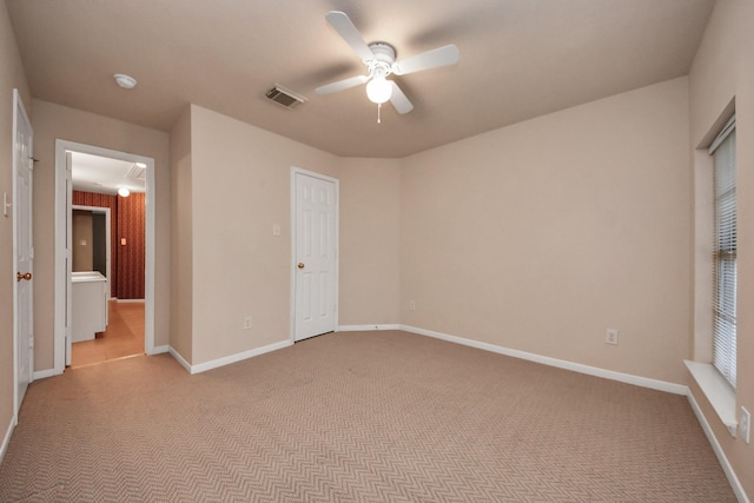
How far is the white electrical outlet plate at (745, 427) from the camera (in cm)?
140.7
